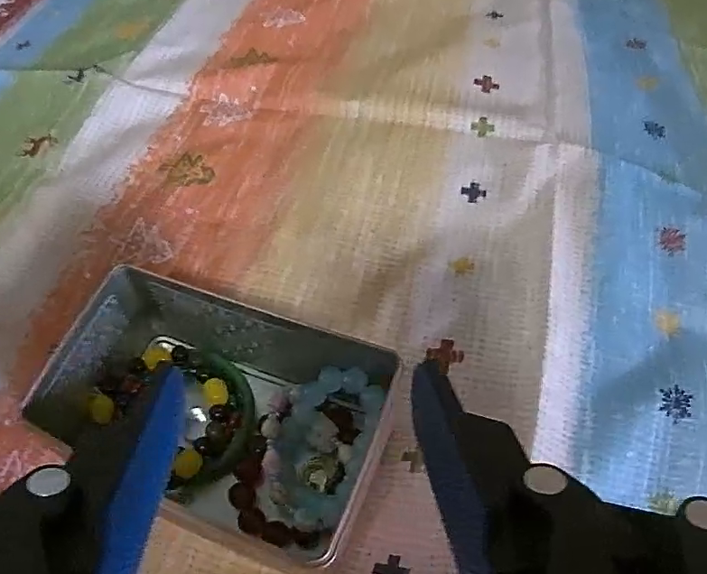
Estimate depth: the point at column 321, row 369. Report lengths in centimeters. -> Looks like 25.0 cm.
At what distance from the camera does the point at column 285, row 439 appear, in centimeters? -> I'd say 25.2 cm.
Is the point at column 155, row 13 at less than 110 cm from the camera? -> Yep.
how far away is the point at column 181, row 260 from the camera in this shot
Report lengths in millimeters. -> Close to 322 mm.
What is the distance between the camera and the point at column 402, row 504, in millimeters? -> Roughly 242 mm.
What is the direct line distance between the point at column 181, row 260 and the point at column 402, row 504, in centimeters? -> Straight line: 18.9 cm.
